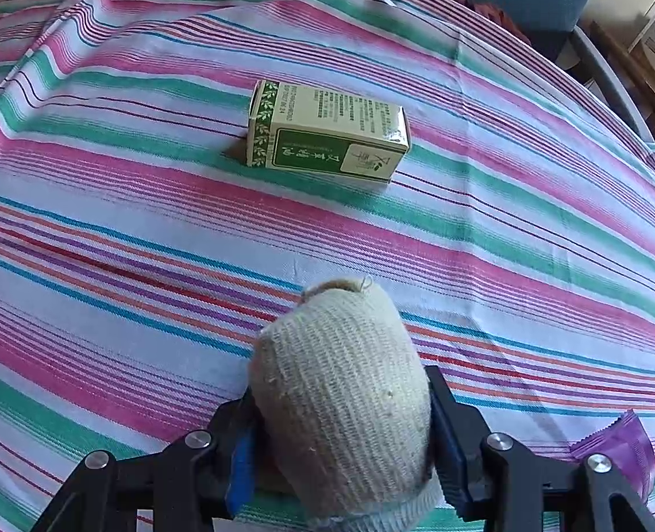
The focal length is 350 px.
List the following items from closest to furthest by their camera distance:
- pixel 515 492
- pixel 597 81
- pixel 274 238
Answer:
pixel 515 492, pixel 274 238, pixel 597 81

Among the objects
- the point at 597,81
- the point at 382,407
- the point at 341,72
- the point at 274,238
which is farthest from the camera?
the point at 597,81

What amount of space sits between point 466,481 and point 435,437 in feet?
0.07

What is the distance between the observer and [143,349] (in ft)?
0.38

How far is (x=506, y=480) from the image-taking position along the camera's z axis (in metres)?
0.06

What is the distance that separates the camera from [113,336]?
11.4cm

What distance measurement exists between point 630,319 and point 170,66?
345 millimetres

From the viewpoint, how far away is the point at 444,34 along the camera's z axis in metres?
0.24

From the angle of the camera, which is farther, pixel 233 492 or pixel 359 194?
pixel 359 194

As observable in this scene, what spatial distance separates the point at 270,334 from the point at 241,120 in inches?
5.02

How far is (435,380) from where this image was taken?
0.10 m

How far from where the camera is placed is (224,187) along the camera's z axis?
152 mm

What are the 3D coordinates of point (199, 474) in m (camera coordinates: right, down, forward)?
(-0.030, 0.047, 0.067)

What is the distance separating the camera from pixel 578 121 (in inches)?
10.36

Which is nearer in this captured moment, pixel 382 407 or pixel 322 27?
pixel 382 407

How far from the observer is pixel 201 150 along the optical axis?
0.522 ft

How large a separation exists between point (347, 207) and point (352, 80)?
103 millimetres

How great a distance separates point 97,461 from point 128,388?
0.05 metres

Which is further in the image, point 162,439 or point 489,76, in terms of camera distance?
point 489,76

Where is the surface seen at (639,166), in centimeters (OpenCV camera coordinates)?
(35.1, -11.9, 27.1)

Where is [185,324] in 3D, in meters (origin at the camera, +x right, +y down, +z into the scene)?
(-0.053, 0.022, 0.123)

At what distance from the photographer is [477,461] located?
0.07 metres

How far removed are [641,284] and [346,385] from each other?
0.26 metres
